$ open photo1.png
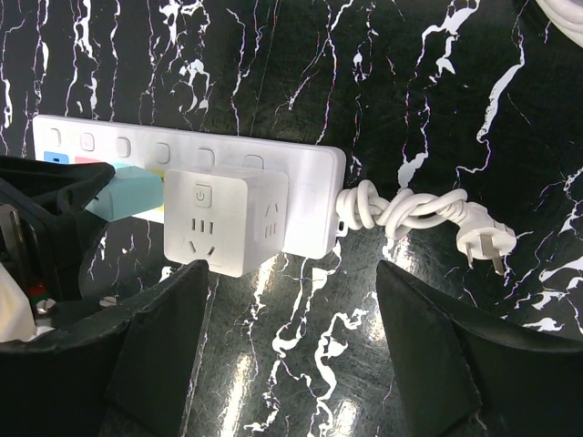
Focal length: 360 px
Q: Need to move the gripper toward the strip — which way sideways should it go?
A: Left.
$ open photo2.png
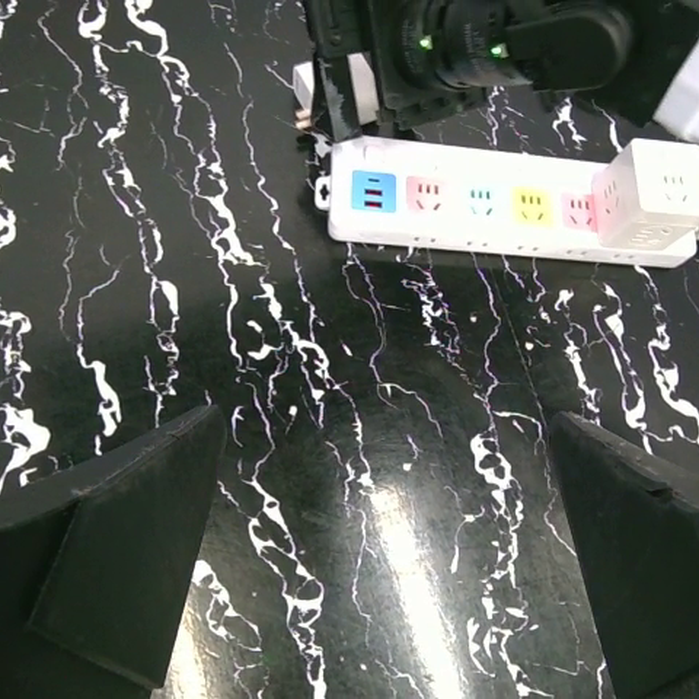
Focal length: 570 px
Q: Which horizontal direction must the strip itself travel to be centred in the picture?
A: Left.
